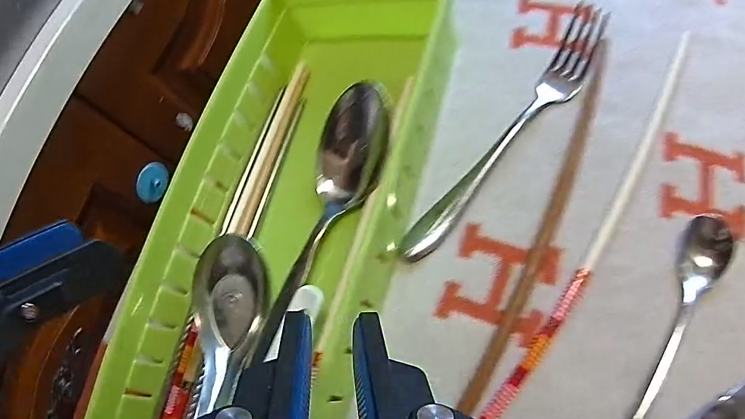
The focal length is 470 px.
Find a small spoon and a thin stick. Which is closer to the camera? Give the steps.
Small spoon: at (229, 295), depth ≈ 22.1 cm
Thin stick: at (541, 343), depth ≈ 17.3 cm
Depths: 17.3 < 22.1
Answer: thin stick
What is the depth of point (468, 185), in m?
0.214
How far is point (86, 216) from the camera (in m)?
0.372
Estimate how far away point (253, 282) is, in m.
0.221
